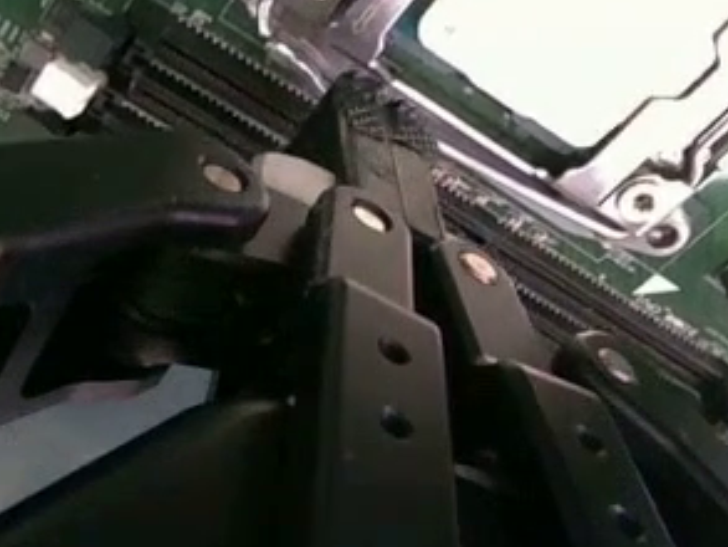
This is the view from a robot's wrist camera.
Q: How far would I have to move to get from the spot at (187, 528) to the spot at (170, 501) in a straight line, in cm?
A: About 0.3 cm.
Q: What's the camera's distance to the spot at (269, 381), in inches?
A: About 3.9 in.
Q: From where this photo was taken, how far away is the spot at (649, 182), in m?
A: About 0.174 m.
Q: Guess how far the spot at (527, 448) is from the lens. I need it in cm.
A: About 9.3 cm.
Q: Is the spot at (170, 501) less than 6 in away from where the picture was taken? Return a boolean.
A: True
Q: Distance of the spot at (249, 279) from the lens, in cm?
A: About 11.0 cm.
